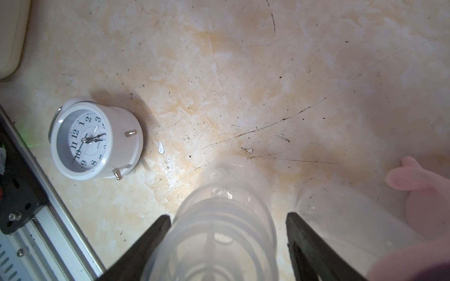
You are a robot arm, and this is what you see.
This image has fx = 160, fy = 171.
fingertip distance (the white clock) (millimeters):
176
